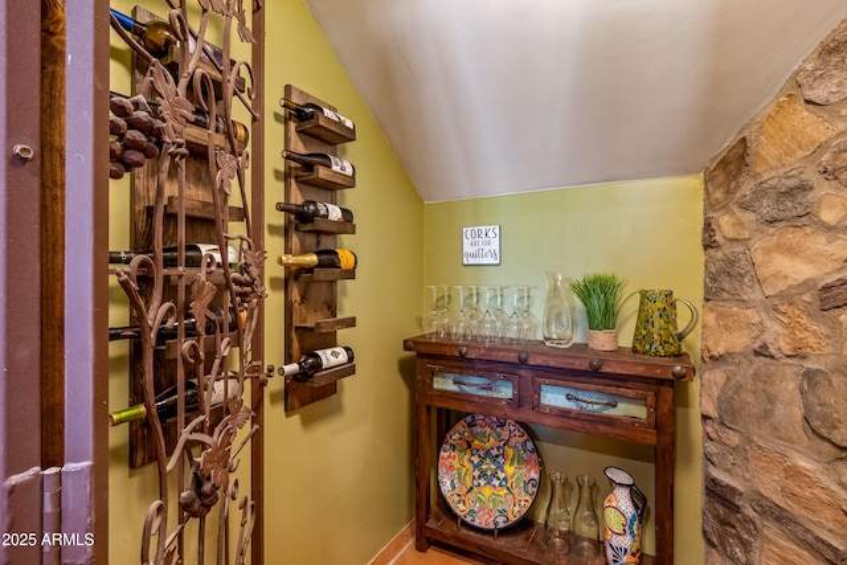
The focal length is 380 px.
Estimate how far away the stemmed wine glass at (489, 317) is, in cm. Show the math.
Opposite edges: (489, 287), (489, 341)
Physical size ≈ 22.1 cm
Size in the image = 341 - 287 = 54 px
Distance from the camera = focal length × physical size / size in the image = 380 × 22.1 / 54 = 155.5 cm
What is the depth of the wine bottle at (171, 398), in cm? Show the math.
Opposite edges: (109, 419), (238, 383)
Physical size ≈ 26.3 cm
Size in the image = √((238 - 109)² + (419 - 383)²) = 134 px
Distance from the camera = focal length × physical size / size in the image = 380 × 26.3 / 134 = 74.6 cm
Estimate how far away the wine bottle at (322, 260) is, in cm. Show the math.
Opposite edges: (277, 259), (357, 259)
Physical size ≈ 24.1 cm
Size in the image = 357 - 277 = 80 px
Distance from the camera = focal length × physical size / size in the image = 380 × 24.1 / 80 = 114.5 cm
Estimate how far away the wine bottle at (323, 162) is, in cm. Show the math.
Opposite edges: (282, 157), (354, 167)
Physical size ≈ 21.4 cm
Size in the image = √((354 - 282)² + (167 - 157)²) = 73 px
Distance from the camera = focal length × physical size / size in the image = 380 × 21.4 / 73 = 111.4 cm
